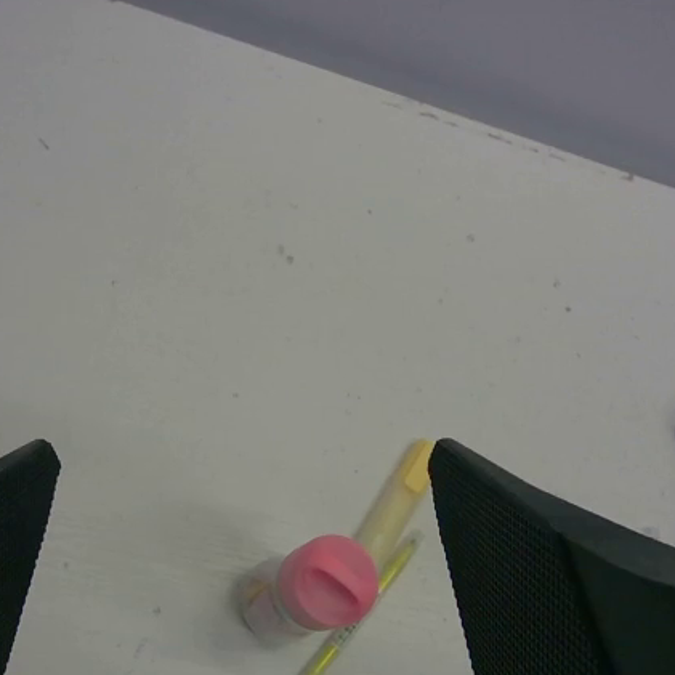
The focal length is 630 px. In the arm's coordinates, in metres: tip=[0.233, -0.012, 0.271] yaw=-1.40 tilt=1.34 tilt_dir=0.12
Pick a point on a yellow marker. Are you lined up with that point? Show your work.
Yellow marker: pixel (318, 664)
Spot straight below the gripper: (154, 622)
Error right in the image ≈ 0.102 m
Error up in the image ≈ -0.023 m
Image right, in the arm's axes = (cos(yaw), sin(yaw)) = (cos(-1.40), sin(-1.40)) = (0.170, -0.985)
Image up, in the arm's axes = (-sin(yaw), cos(yaw)) = (0.985, 0.170)
Move = error right × image right + error up × image up = 0.102 × (0.170, -0.985) + (-0.023) × (0.985, 0.170) = (-0.005, -0.104) m
Goal = tip + move = (0.233, -0.012) + (-0.005, -0.104) = (0.228, -0.116) m
Distance to move = √((-0.005)² + (-0.104)²) = 0.104 m
Lined up (within 0.02 m)? 0.104 ≥ 0.02, so no
